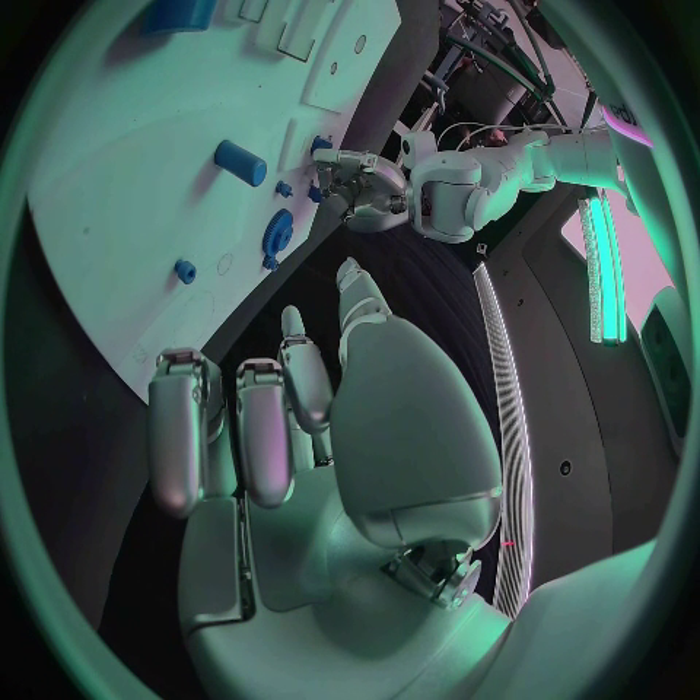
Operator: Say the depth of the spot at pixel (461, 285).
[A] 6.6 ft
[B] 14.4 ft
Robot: [A]
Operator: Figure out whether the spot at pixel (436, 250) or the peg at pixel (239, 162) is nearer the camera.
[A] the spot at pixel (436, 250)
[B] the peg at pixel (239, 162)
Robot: [B]
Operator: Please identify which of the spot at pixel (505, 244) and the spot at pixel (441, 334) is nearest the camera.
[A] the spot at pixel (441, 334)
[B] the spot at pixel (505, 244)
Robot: [A]
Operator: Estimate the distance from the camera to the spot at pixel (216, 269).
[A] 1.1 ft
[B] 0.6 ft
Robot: [B]
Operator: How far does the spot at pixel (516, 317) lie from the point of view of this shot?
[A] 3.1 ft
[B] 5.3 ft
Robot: [B]
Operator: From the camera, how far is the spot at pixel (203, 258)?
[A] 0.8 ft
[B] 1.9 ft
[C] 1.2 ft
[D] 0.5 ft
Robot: [D]
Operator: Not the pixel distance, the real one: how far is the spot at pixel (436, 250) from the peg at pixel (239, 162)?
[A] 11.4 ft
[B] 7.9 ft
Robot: [B]
